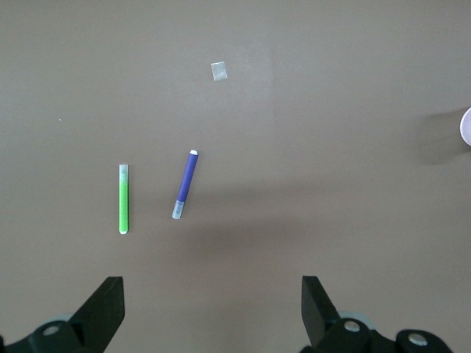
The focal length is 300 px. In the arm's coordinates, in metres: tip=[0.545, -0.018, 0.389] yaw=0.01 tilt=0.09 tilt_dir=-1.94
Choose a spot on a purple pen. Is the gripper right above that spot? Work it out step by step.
Purple pen: pixel (185, 185)
Spot straight below the gripper: (234, 166)
Offset right in the image: about -0.088 m
Offset up in the image: about -0.031 m
Image right, in the arm's axes = (cos(yaw), sin(yaw)) = (cos(0.01), sin(0.01)) = (1.000, 0.010)
Image up, in the arm's axes = (-sin(yaw), cos(yaw)) = (-0.010, 1.000)
Move = offset right * image right + offset up * image up = -0.088 * (1.000, 0.010) + (-0.031) * (-0.010, 1.000) = (-0.088, -0.032) m
New position = tip + move = (0.545, -0.018) + (-0.088, -0.032) = (0.457, -0.050) m
Distance to move = sqrt((-0.088)^2 + (-0.032)^2) = 0.094 m
Lined up (within 0.02 m)? 0.094 >= 0.02, so no
